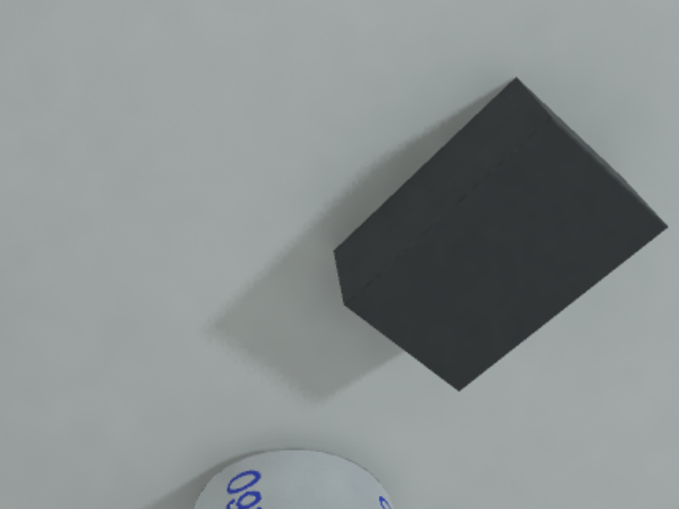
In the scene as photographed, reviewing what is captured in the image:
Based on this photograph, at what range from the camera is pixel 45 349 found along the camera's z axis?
0.882ft

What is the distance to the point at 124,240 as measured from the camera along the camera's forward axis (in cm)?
25.2

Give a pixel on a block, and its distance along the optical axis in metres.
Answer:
(492, 238), 0.228 metres

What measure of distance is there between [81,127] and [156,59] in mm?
29

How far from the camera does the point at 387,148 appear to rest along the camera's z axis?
0.246 meters

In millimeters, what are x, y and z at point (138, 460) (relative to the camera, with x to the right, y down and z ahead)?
(-72, 74, 296)

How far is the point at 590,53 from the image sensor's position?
0.784 feet

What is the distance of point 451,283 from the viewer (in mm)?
234

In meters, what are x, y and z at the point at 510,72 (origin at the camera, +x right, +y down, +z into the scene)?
(0.045, -0.049, 0.239)

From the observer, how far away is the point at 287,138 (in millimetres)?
241

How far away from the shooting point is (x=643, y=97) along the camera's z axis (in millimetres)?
247

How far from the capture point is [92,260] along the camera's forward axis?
25.4 centimetres
